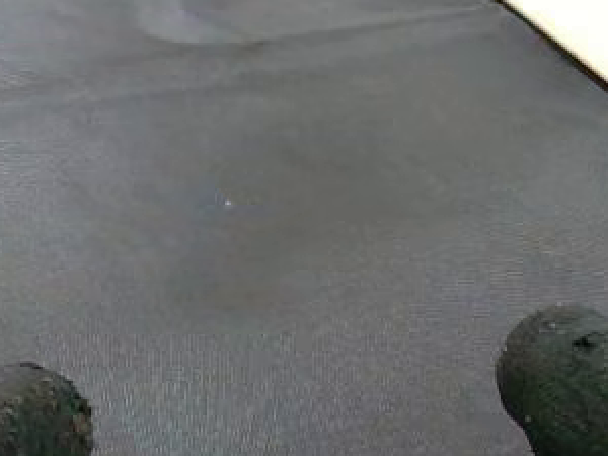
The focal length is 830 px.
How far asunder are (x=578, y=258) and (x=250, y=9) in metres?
0.127

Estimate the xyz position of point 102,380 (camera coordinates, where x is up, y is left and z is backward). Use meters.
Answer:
(-0.027, 0.036, -0.146)

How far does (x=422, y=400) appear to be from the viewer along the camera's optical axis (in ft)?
0.500

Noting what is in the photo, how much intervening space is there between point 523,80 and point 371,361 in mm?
122

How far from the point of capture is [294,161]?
0.204 metres

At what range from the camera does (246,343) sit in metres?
0.157

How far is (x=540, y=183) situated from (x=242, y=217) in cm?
7.7

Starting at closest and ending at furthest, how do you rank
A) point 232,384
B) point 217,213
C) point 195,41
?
1. point 232,384
2. point 217,213
3. point 195,41

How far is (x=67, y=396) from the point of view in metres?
0.094

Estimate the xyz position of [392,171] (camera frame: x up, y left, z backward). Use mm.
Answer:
(13, -21, -206)

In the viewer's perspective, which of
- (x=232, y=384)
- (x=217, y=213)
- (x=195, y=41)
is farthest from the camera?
(x=195, y=41)

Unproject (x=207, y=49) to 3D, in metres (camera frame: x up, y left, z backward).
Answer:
(0.050, 0.027, -0.237)

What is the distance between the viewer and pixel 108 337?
15.3cm

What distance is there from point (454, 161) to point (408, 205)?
0.94 inches

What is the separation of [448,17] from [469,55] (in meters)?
0.023

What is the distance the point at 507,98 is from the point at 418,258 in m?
0.076

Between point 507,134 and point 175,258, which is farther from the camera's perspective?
point 507,134

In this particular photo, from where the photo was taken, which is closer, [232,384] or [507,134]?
[232,384]

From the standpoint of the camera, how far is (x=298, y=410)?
0.147 metres

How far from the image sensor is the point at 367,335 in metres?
0.163

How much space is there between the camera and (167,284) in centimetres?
16.7

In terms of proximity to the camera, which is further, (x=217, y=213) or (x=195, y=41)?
(x=195, y=41)

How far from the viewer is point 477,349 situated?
164 millimetres
